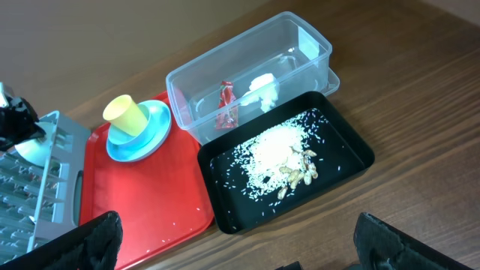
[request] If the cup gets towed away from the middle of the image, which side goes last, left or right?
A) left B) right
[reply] B) right
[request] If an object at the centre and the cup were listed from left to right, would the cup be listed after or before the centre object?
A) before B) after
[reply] A) before
